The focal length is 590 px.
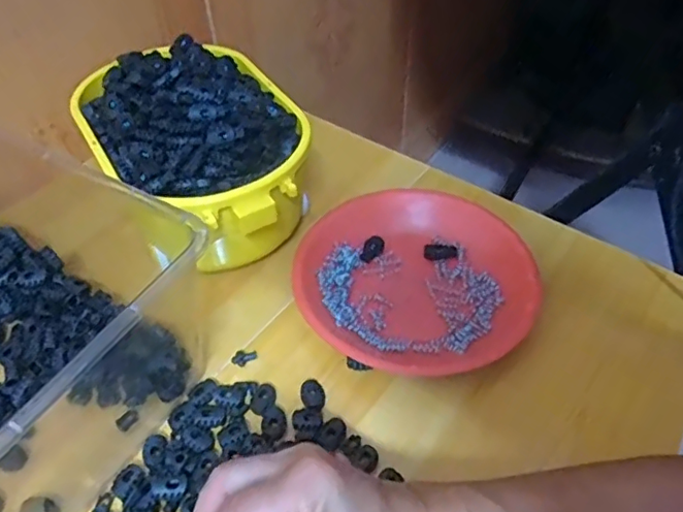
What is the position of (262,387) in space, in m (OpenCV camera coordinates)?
(-0.058, 0.097, 0.437)

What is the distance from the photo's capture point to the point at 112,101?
19.35 inches

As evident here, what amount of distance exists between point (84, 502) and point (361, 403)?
196 millimetres

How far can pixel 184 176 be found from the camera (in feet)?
1.46

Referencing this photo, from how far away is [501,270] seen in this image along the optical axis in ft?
1.66

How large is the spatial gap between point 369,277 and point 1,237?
0.31 metres

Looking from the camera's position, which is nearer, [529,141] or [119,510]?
[119,510]

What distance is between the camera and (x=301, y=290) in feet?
1.56

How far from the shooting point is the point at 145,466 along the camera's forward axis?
397mm

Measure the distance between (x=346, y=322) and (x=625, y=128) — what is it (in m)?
1.01

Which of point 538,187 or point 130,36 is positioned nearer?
point 130,36

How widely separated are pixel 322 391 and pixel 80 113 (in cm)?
31.7

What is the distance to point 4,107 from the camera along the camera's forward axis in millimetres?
543

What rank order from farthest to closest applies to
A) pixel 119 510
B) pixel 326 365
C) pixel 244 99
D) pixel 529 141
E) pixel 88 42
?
pixel 529 141
pixel 88 42
pixel 244 99
pixel 326 365
pixel 119 510

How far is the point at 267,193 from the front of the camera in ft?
1.48

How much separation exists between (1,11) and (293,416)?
433mm

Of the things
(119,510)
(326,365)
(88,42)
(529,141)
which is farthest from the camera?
(529,141)

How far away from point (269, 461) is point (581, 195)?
1370 mm

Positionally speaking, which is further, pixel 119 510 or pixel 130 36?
pixel 130 36

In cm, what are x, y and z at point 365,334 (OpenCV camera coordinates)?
(1.9, 6.2, 46.6)

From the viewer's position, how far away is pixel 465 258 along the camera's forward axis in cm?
52.4

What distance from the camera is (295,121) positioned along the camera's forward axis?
506 millimetres

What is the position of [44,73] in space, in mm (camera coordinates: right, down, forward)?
(-284, -175, 567)
